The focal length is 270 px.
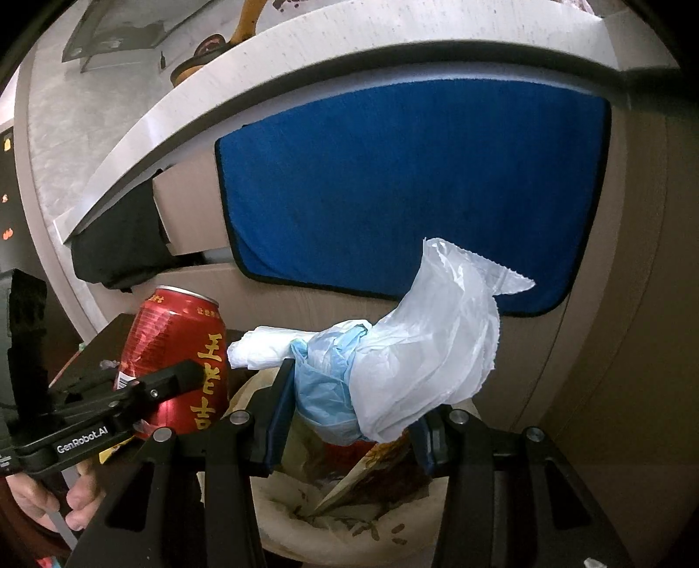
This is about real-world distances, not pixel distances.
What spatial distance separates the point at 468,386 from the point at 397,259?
0.576 feet

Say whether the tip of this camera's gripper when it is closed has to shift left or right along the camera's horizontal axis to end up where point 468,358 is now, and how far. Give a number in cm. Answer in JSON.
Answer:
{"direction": "right", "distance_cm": 3.6}

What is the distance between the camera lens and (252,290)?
339mm

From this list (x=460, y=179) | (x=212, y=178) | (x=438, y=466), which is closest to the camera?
(x=438, y=466)

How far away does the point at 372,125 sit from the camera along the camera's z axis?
0.593ft

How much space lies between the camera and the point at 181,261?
37.3cm

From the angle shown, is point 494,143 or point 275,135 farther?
point 275,135

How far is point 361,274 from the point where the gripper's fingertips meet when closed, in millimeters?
147

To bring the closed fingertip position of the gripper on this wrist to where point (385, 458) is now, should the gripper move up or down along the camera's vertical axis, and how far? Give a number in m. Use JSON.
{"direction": "down", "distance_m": 0.095}

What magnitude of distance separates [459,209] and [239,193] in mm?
214

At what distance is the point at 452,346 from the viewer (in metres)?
0.075

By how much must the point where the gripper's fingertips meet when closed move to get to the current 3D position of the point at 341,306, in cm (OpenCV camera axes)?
(-0.8, -2.5, 17.6)

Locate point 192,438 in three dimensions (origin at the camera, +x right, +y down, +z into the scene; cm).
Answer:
(-5.0, 4.6, 6.7)

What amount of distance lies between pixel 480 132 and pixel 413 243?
11.3 centimetres

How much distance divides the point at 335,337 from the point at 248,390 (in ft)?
0.636

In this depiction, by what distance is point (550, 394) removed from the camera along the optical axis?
0.285 meters

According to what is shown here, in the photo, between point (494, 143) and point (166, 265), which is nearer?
point (494, 143)

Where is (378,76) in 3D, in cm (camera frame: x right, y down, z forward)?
(2.5, -18.0, 16.4)

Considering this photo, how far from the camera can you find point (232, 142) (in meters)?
0.221

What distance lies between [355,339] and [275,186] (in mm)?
194

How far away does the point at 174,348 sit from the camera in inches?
5.71

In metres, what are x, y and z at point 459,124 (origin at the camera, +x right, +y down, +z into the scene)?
(0.084, -0.129, 0.159)

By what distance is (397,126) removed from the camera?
175 mm

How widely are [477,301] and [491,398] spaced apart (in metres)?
0.321

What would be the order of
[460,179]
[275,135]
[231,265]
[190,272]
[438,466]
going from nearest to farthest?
[438,466] < [460,179] < [275,135] < [231,265] < [190,272]

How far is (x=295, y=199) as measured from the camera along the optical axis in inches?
9.34
